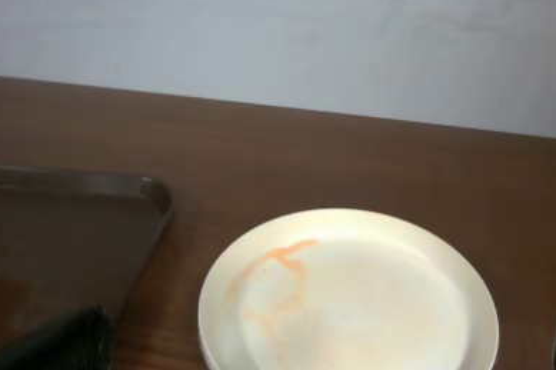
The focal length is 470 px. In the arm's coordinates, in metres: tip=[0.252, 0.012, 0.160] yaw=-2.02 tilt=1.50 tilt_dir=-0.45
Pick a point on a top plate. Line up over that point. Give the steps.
Top plate: pixel (349, 310)
Going straight down, the gripper lands: below the image
Gap right in the image ≈ 0.022 m
Gap up in the image ≈ 0.159 m
Image right, in the arm's axes = (cos(yaw), sin(yaw)) = (cos(-2.02), sin(-2.02)) = (-0.434, -0.901)
Image up, in the arm's axes = (-sin(yaw), cos(yaw)) = (0.901, -0.434)
Move = gap right × image right + gap up × image up = 0.022 × (-0.434, -0.901) + 0.159 × (0.901, -0.434) = (0.134, -0.089) m
Target = tip + move = (0.252, 0.012) + (0.134, -0.089) = (0.386, -0.077) m
Length of the move = √(0.134² + (-0.089)²) = 0.161 m
Already lined up (within 0.02 m)? 0.161 ≥ 0.02, so no
